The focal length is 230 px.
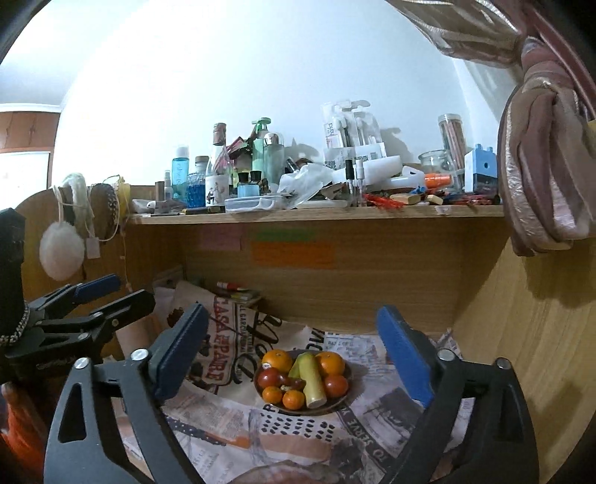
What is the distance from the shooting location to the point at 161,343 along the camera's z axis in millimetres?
72

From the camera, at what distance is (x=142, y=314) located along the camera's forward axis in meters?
0.131

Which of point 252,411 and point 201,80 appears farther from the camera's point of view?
point 201,80

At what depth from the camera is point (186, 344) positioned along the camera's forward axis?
79 mm

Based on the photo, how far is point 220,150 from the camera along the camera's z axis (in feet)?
1.270

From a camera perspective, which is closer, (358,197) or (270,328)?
(358,197)

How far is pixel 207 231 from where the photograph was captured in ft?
2.053

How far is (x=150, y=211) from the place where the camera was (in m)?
0.446

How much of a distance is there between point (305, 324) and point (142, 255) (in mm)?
472

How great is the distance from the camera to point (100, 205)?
369 mm

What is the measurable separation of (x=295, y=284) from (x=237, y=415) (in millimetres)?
341

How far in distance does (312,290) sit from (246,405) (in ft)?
1.027

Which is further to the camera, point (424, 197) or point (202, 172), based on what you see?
point (202, 172)

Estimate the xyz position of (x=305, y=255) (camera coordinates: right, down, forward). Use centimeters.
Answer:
(3.0, 2.4, 55.0)

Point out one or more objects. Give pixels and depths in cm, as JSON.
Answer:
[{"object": "plate", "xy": [332, 403], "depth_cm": 32.5}]

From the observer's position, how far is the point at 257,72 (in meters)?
0.514

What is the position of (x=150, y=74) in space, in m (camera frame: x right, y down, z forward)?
(-0.612, -0.738, 0.638)

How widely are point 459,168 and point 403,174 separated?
13.4 centimetres
